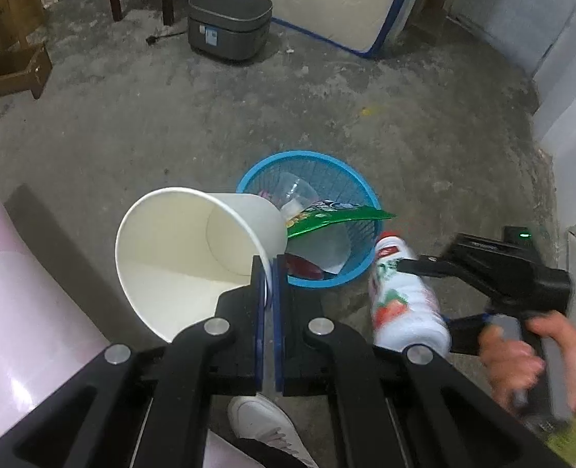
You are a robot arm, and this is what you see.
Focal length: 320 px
What's the camera's distance to the white shoe at column 269, row 427? Round it. Write numbers in words.
Answer:
fifty centimetres
Say whether the white paper cup at column 191, row 251 is located less than 20 centimetres from the camera that shot this. Answer yes or no.
Answer:
yes
What is the direct line distance between the grey rice cooker at column 229, row 23 and the white shoe at column 269, row 427? Round it. Write numbers in words.
Answer:
one hundred six centimetres
